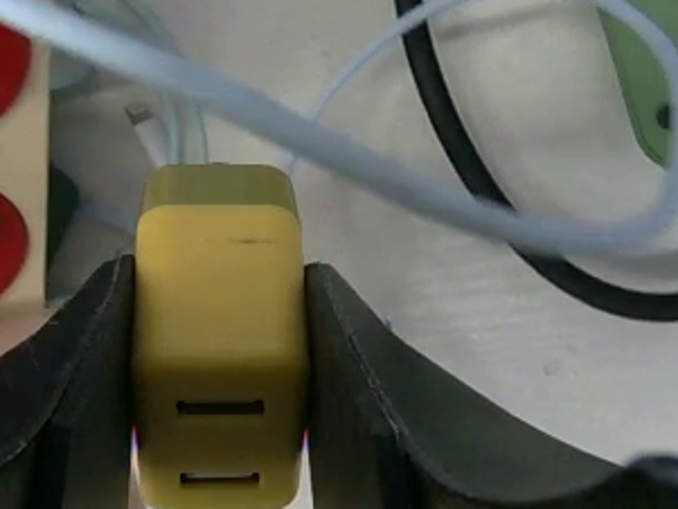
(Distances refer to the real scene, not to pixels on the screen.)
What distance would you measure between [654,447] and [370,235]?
0.089 m

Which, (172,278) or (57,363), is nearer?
(57,363)

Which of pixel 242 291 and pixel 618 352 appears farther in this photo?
pixel 618 352

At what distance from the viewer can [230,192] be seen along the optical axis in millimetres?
141

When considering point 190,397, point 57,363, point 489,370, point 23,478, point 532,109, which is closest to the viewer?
point 23,478

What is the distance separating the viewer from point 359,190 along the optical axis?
9.62 inches

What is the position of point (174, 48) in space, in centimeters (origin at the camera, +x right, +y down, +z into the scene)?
(-4.8, -5.9, 24.9)

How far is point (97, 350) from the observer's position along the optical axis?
0.338 ft

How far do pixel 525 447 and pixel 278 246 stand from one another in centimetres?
6.3

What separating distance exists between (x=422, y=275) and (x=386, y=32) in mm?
66

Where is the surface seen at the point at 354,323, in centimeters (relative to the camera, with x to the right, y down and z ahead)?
(0.2, 0.9, 11.6)

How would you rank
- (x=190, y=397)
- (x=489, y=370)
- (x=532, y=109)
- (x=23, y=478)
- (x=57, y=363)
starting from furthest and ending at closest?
(x=489, y=370) > (x=532, y=109) > (x=190, y=397) > (x=57, y=363) > (x=23, y=478)

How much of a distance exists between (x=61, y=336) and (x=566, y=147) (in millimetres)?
153

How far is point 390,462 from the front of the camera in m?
0.073

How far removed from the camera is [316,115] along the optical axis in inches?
9.50

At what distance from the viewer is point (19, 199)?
173 mm

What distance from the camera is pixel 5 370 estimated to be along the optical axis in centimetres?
9.6

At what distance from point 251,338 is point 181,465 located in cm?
2.2

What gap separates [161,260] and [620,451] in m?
0.157

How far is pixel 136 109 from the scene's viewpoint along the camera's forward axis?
258 mm

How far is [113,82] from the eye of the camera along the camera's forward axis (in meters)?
0.258

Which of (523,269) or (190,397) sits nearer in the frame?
(190,397)

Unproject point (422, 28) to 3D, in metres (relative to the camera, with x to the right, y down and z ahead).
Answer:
(0.020, -0.056, 0.218)
